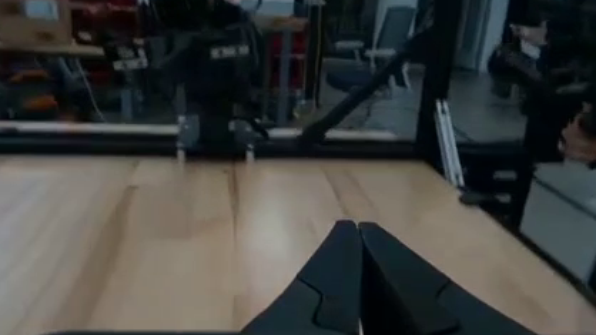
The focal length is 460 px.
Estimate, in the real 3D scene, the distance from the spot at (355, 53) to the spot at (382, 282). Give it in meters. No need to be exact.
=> 4.57 meters
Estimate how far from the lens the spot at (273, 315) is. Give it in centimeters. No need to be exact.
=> 6 centimeters
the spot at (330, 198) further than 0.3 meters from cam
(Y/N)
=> Y
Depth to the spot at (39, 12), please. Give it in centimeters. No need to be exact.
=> 260 centimeters
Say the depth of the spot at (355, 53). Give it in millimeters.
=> 4475 millimeters
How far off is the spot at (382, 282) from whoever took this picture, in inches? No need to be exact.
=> 3 inches
